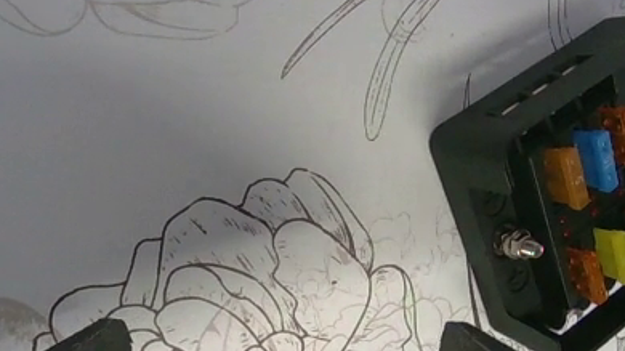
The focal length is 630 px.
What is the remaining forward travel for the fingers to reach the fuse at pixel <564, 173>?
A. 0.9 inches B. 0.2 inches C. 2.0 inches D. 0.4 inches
C
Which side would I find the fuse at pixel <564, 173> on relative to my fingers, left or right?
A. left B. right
B
